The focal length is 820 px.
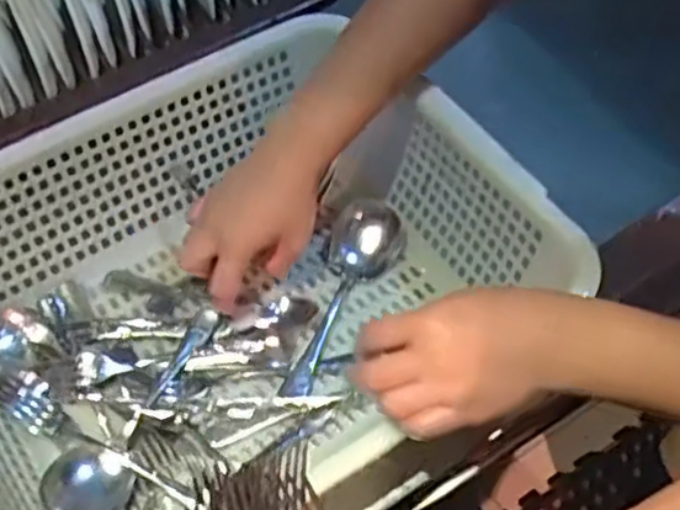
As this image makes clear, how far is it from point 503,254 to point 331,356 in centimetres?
15.5

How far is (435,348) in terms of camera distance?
45.5 cm

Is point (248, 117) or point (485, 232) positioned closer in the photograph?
point (485, 232)

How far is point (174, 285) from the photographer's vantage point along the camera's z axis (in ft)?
2.248

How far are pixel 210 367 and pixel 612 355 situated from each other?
31.7cm

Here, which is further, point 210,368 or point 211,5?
point 211,5

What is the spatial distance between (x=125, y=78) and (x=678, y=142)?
61.0 cm

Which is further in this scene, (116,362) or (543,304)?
(116,362)

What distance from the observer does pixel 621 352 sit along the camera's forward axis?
1.457 feet

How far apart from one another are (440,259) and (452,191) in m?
0.065

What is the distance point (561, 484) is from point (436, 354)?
3.450 feet

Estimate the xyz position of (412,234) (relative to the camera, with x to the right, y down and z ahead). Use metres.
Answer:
(0.062, -0.017, 0.710)

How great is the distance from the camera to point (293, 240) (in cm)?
64.9

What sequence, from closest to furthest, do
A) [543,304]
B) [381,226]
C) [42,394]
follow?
1. [543,304]
2. [42,394]
3. [381,226]

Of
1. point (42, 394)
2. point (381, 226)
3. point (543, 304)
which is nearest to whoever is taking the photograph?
point (543, 304)

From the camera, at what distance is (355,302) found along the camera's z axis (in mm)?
674

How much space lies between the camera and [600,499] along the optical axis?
1376 millimetres

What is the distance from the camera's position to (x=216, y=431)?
60.9cm

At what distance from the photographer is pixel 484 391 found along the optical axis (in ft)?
1.469

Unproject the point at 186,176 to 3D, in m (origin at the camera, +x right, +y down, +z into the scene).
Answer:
(-0.131, -0.066, 0.707)

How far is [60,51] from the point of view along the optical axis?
667 millimetres

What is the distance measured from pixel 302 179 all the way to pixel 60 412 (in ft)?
0.831

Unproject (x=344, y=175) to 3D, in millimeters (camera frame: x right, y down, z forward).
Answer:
(4, -70, 732)
